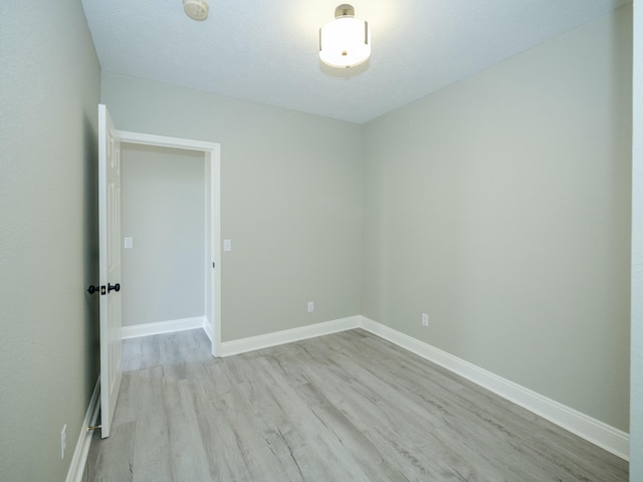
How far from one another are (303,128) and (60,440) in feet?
10.8

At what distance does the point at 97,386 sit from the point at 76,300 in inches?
42.9

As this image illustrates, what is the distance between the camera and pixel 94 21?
2.03 m

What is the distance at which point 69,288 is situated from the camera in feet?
5.30

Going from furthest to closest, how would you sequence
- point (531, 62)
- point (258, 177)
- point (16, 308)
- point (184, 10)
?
point (258, 177), point (531, 62), point (184, 10), point (16, 308)

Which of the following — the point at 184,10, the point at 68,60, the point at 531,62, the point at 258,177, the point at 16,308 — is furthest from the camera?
the point at 258,177

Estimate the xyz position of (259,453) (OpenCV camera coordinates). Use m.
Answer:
(-0.37, 1.27, 1.88)

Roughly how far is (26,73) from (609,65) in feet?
9.51

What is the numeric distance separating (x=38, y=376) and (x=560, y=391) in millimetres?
2905

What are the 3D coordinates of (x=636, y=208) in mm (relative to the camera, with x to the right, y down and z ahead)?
(1019, -106, 1021)

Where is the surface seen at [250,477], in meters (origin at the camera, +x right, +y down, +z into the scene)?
(-0.38, 1.28, 1.71)

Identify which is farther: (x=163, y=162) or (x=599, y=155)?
(x=163, y=162)

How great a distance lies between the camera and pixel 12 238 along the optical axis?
966 millimetres

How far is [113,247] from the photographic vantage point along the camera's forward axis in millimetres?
2229

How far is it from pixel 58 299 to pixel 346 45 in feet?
6.44

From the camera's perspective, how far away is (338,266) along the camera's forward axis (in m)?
3.96

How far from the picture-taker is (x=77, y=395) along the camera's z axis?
1.77m

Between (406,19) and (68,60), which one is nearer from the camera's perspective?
(68,60)

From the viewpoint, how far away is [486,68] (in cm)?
257

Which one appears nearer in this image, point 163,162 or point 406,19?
point 406,19

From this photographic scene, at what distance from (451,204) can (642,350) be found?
6.66ft

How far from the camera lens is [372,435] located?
6.72ft

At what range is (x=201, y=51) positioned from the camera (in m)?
2.35
